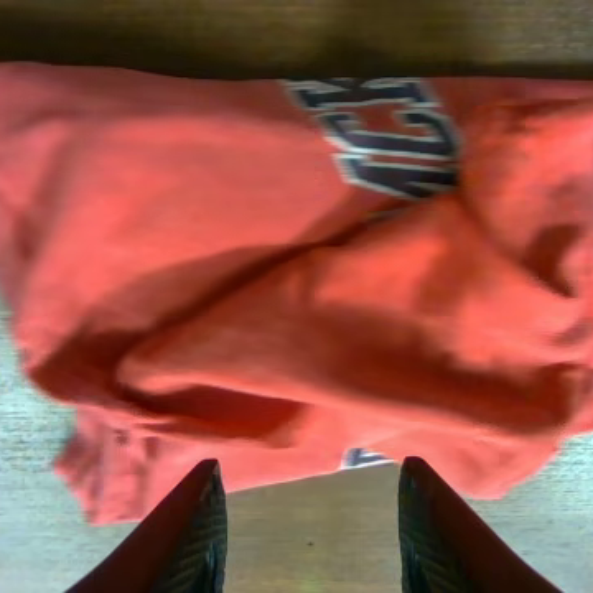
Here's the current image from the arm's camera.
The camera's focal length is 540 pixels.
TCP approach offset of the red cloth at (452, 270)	84 millimeters
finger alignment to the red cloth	right: 43 millimeters; up: 6 millimeters
